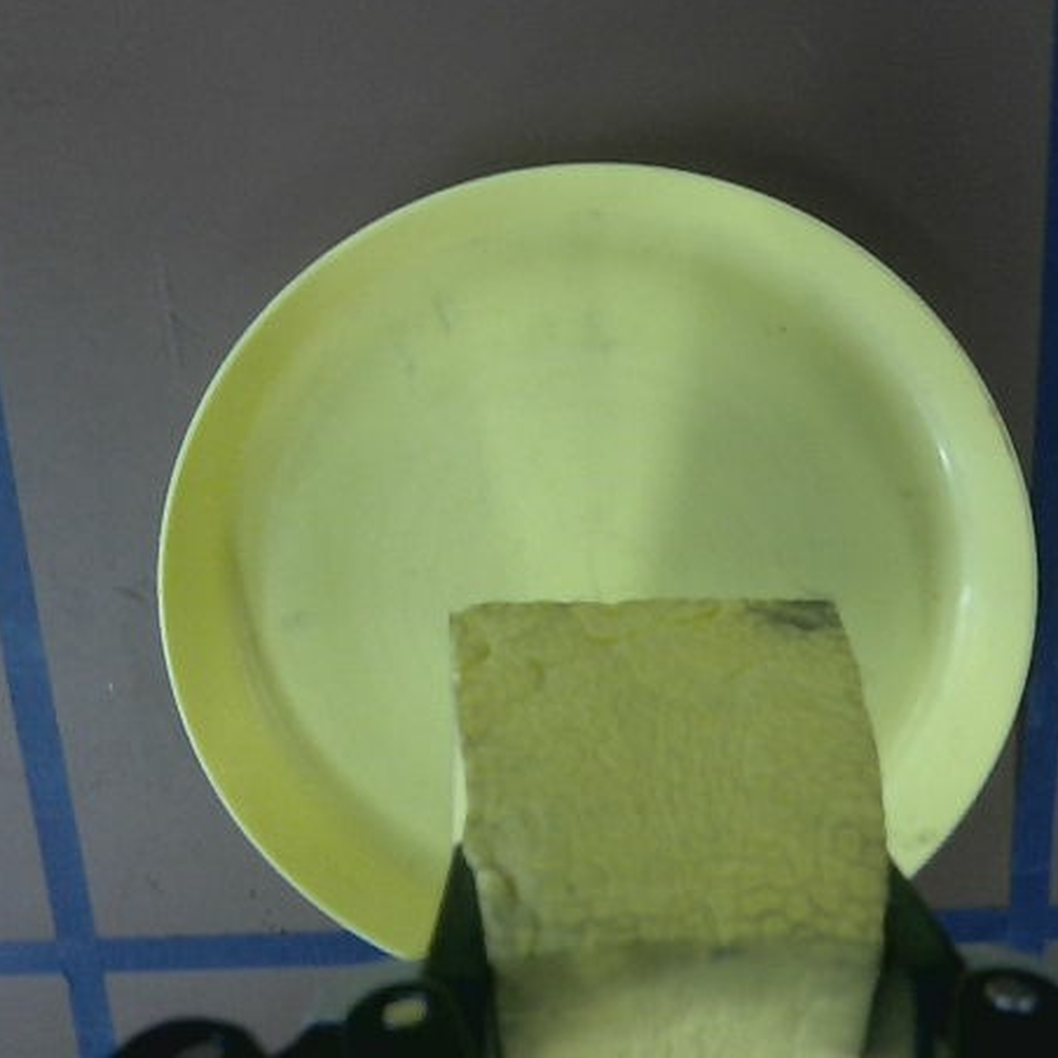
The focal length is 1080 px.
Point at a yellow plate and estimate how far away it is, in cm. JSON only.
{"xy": [572, 380], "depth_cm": 23.4}
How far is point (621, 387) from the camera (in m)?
0.235
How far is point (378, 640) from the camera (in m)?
0.250
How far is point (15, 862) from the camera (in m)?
0.266
